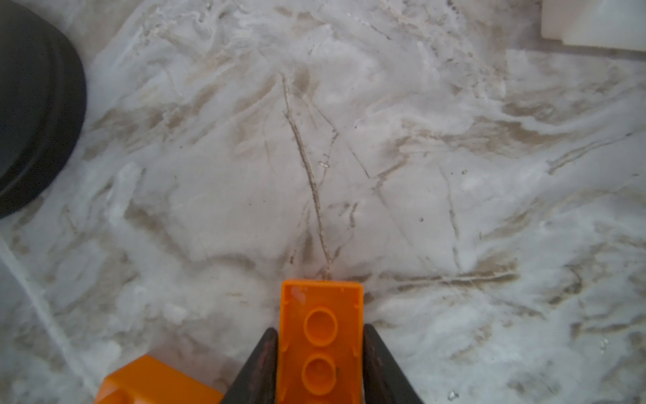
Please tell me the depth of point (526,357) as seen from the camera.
9.3 cm
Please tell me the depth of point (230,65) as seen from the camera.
12.0 cm
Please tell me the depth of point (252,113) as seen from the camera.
11.5 cm
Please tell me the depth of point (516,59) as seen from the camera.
11.1 cm
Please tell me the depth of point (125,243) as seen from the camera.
11.0 cm
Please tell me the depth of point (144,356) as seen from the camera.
10.0 cm
